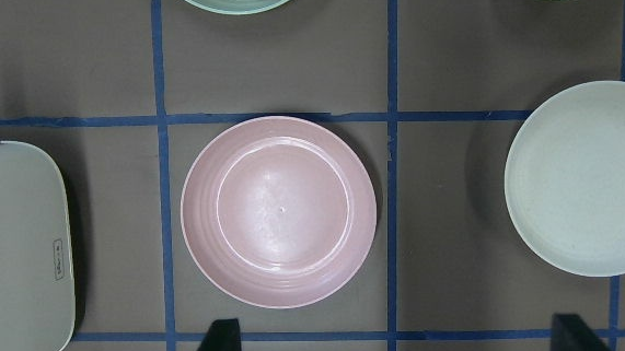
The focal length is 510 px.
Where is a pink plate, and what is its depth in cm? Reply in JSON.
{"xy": [278, 205], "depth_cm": 54.5}
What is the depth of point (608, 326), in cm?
55.6
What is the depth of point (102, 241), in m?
0.553
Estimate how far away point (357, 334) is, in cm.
56.1
